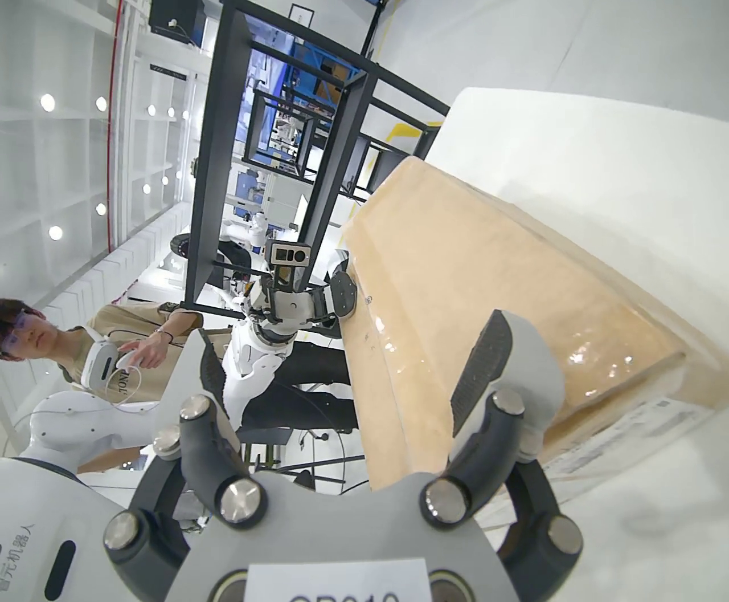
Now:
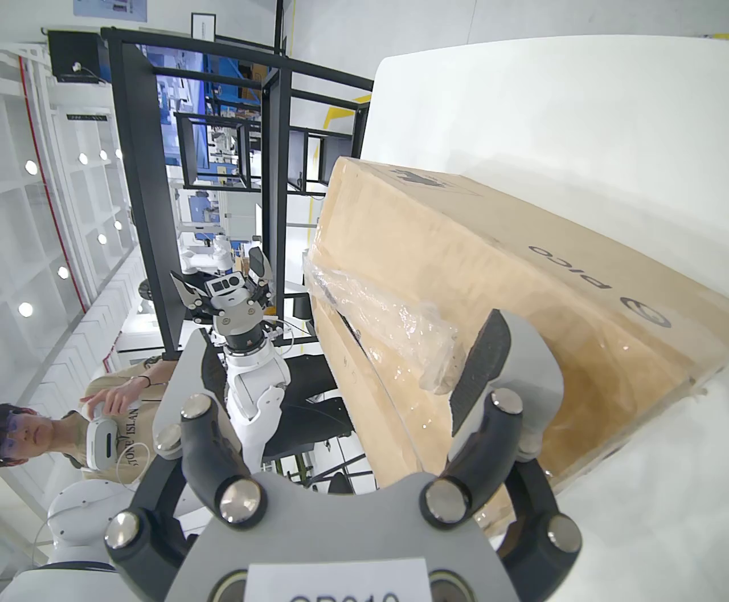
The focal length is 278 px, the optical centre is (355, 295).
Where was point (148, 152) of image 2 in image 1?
[225, 119]
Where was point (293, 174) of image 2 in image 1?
[346, 176]
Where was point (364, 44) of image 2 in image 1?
[443, 74]
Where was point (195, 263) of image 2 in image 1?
[230, 232]
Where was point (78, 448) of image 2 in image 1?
[75, 364]
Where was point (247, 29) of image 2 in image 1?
[339, 32]
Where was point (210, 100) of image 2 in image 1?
[286, 88]
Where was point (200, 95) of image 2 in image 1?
[279, 81]
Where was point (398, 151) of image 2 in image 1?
[457, 173]
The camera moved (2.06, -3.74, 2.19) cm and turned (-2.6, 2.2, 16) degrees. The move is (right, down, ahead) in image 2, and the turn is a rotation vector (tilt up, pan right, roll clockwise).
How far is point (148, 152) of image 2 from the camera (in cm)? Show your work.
Match in image 1: (225, 119)
Lens distortion: too large to triangulate
Estimated depth ≈ 65.3 cm
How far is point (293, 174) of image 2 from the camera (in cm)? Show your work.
Match in image 1: (346, 176)
Lens distortion: small
With the camera's turn undone = (346, 176) rotated by (2.6, -2.2, -16) degrees = (300, 169)
Disparity in x = 300 − 293 = 7 px, too small to triangulate
Estimated depth ≈ 161.6 cm
